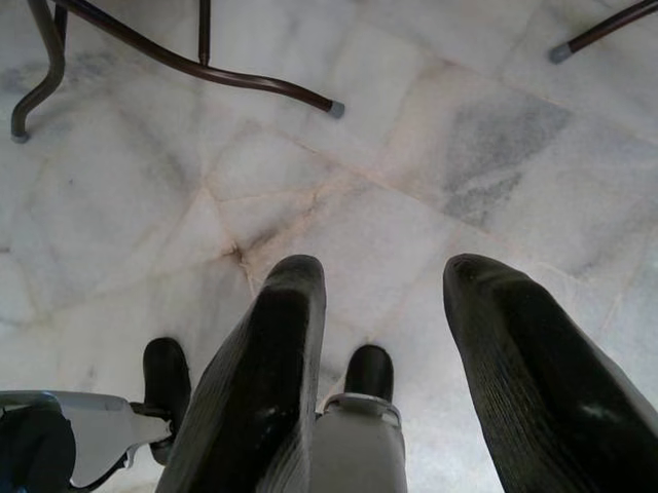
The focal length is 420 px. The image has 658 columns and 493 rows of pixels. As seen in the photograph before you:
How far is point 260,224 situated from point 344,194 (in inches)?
6.03

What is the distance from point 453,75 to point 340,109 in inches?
8.11

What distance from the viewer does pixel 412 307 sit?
66.0 centimetres

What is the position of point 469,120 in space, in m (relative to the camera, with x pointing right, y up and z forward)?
(0.235, 0.210, 0.707)

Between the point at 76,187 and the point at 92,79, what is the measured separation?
9.32 inches

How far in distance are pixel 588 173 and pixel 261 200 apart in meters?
0.536

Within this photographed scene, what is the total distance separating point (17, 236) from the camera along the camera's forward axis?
0.787 m

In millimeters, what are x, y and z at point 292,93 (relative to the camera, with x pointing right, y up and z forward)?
(-61, 242, 672)

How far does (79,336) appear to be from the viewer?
2.378 ft

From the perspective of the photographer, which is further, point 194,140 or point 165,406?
point 194,140

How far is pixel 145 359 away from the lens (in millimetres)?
668

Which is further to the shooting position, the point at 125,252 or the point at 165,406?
the point at 125,252

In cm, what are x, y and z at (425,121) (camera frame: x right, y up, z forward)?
(16.2, 21.1, 71.6)

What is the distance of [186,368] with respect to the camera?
0.678 m

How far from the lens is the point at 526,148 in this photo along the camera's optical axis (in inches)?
26.95

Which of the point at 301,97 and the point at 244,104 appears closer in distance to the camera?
the point at 301,97

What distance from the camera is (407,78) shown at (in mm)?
737

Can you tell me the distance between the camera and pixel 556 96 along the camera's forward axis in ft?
2.280

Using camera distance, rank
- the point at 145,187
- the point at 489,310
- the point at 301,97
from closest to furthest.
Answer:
the point at 489,310 < the point at 301,97 < the point at 145,187

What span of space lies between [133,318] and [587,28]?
924 millimetres

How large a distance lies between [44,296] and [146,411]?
0.372 metres

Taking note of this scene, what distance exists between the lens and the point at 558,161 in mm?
674

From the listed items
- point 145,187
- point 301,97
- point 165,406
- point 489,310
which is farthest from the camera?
point 145,187
